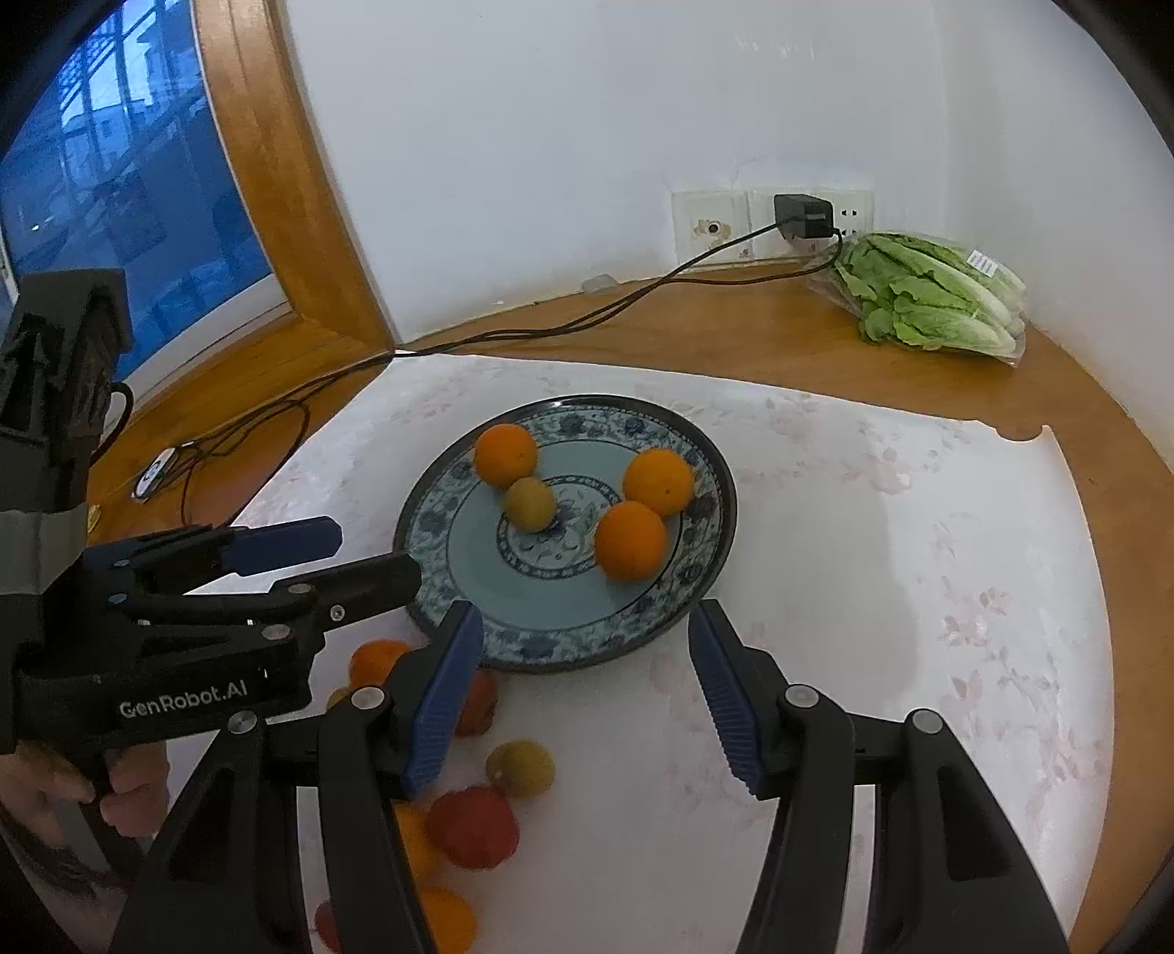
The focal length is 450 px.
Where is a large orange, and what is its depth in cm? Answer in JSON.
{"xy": [629, 534], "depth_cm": 19.0}
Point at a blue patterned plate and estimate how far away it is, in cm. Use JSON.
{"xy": [552, 610], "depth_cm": 19.9}
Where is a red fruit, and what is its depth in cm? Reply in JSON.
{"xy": [470, 826], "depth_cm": 12.0}
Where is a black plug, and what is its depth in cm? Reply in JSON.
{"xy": [800, 216], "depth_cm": 34.3}
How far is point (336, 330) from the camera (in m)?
0.43
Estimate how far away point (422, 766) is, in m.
0.07
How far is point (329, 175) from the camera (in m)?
0.31
